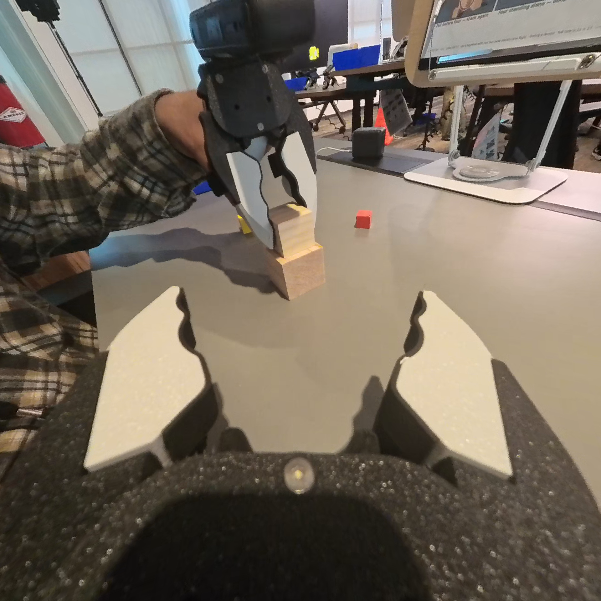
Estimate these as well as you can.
> Tell me how far into the scene point (301, 30) sits, measured from the camera. (Unit: centimetres)
14.2
> How far is point (431, 377) from where the picture was taken? (Unit: centimetres)
7.5
> From where this photo was taken, how far away is point (323, 39)? (Unit: centimetres)
375.7
> the depth at point (77, 241)? (Unit: centimetres)
35.3
> Which is the far one, point (388, 195) or point (280, 433)?
point (388, 195)
> Range to point (398, 267)? (Unit: centimetres)
30.8
> How far apart, point to point, are point (431, 377) and point (398, 267)? (Unit: centimetres)
25.4
